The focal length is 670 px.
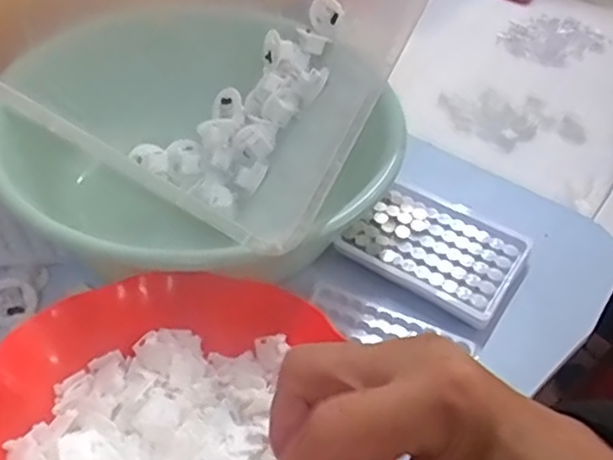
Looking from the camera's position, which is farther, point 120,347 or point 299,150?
point 299,150

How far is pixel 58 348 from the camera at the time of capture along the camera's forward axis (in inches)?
15.12

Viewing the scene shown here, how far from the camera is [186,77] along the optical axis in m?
0.614

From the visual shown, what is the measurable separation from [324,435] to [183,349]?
21.5 centimetres

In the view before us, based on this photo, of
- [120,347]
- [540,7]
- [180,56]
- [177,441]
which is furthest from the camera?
[540,7]

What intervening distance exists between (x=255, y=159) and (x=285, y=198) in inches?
1.54

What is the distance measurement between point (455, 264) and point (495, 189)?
0.132m

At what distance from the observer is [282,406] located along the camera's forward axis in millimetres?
233

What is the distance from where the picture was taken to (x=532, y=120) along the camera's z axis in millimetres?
764

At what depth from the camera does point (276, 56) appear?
53.1cm

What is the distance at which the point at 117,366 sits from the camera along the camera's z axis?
1.313 ft

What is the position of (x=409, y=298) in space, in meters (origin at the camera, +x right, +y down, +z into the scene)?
(0.077, 0.051, 0.501)

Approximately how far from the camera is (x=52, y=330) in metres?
0.381

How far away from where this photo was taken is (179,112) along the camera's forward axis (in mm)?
629

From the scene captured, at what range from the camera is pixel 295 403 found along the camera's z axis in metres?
0.232

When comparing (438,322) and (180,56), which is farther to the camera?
(180,56)

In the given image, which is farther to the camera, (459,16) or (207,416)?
(459,16)

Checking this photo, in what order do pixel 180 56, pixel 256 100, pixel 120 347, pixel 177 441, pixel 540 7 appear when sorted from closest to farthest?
1. pixel 177 441
2. pixel 120 347
3. pixel 256 100
4. pixel 180 56
5. pixel 540 7

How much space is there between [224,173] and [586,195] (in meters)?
0.415

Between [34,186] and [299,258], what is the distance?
7.97 inches

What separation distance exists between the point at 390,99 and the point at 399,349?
319 millimetres

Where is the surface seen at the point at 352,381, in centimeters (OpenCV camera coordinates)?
(1.5, 5.1, 22.6)

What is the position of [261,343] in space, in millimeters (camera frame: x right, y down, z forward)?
(-28, 70, 414)
